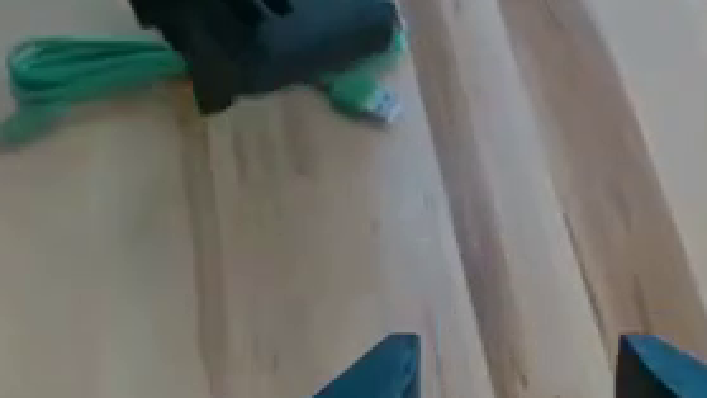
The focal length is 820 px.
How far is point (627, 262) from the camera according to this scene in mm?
311

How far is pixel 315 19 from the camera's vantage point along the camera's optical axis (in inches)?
9.31

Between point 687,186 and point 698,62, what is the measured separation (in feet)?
0.215

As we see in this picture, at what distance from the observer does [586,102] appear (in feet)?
1.136

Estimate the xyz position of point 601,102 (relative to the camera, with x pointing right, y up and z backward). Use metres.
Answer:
(0.108, 0.042, -0.346)

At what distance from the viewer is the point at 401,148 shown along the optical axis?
337 millimetres

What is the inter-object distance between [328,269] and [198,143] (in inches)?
3.00

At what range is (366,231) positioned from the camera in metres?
0.320

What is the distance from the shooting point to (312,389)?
293 millimetres

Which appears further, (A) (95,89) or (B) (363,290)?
(A) (95,89)

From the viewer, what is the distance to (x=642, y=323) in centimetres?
30.0

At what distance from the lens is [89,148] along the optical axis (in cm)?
33.9

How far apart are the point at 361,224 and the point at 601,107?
11.7 centimetres

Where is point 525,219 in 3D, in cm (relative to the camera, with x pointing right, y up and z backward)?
(6.9, -0.8, -32.1)

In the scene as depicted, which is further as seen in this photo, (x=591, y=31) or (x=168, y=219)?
(x=591, y=31)

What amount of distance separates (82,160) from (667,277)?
0.768ft

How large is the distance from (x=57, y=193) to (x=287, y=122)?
9.2 centimetres

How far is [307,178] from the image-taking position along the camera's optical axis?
1.088 ft

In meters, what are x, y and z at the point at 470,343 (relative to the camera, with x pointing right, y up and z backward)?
(0.044, -0.053, -0.298)

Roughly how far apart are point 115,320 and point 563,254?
16.9 cm
